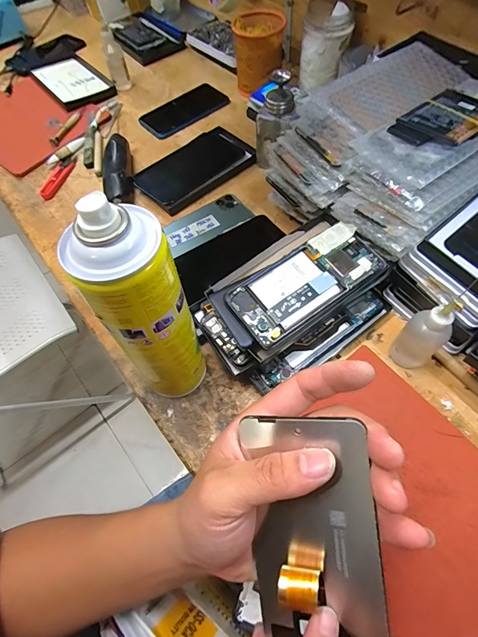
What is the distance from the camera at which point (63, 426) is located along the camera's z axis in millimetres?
1033

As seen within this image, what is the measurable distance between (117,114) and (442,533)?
72.1 centimetres

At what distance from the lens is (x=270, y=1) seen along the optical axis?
2.020 feet

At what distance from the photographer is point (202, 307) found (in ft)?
1.270

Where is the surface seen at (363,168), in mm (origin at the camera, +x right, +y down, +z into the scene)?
(120, -146, 339)

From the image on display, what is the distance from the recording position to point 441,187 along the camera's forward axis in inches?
12.36

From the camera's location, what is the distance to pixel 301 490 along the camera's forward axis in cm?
17.6

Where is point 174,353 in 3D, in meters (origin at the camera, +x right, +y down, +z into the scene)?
(-0.053, 0.029, 0.287)

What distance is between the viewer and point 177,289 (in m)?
0.244

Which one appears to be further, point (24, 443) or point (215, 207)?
point (24, 443)

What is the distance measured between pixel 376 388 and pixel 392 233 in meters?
0.153

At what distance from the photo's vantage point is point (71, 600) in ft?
0.841

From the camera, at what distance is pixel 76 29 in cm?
77.0

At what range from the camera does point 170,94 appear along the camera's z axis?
0.622 metres

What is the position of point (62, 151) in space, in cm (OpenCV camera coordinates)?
(-27.6, -26.1, 54.5)

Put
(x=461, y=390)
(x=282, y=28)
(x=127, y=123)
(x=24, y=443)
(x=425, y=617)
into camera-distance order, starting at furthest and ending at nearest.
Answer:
(x=24, y=443)
(x=127, y=123)
(x=282, y=28)
(x=461, y=390)
(x=425, y=617)

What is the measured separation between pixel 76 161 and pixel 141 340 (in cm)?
43.7

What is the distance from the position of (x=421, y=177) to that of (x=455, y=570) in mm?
324

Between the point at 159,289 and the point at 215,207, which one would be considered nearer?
the point at 159,289

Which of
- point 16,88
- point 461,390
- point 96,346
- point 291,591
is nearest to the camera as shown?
point 291,591

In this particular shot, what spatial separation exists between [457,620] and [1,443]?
1132 millimetres

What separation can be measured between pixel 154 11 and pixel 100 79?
7.72 inches

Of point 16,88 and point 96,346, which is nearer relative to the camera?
point 16,88
